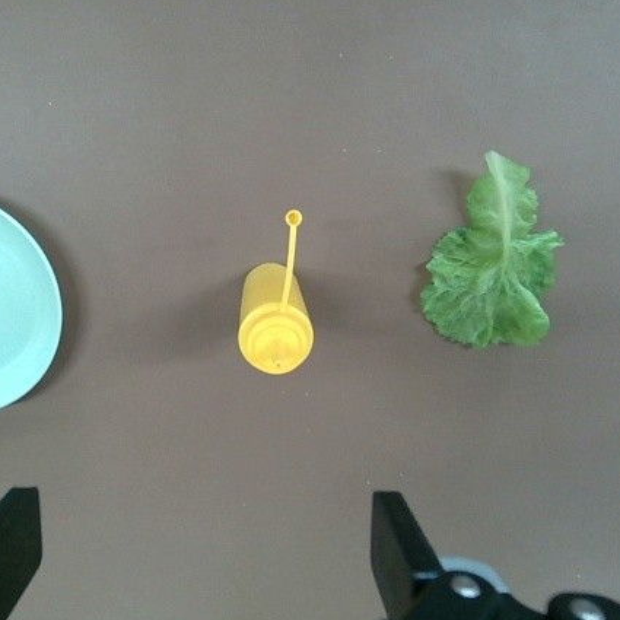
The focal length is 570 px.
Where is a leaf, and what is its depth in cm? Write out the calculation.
Location: (493, 273)
Edge pixels: (479, 348), (511, 161)
Apparent span = √((511 − 479)² + (348 − 161)²) = 190 px
Physical span ≈ 16.2 cm
Depth = focal length × physical span / apparent span = 570 × 16.2 / 190 = 48.6 cm
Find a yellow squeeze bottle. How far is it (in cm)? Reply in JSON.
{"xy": [276, 328], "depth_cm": 34.4}
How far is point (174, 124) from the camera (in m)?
0.46
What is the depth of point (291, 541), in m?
0.56
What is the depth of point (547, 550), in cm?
55.6
